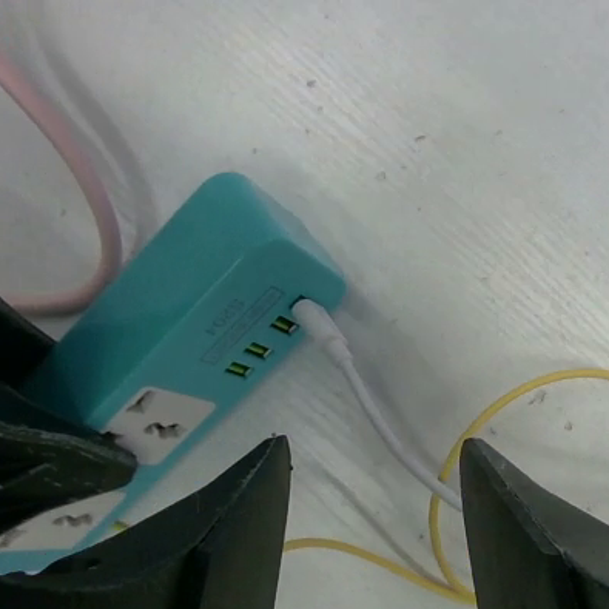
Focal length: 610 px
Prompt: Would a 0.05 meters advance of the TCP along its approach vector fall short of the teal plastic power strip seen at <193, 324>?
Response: No.

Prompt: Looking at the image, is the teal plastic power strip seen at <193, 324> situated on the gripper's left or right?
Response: Left.

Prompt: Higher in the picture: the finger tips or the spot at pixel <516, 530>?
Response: The finger tips.

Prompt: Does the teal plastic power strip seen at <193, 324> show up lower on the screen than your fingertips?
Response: No.

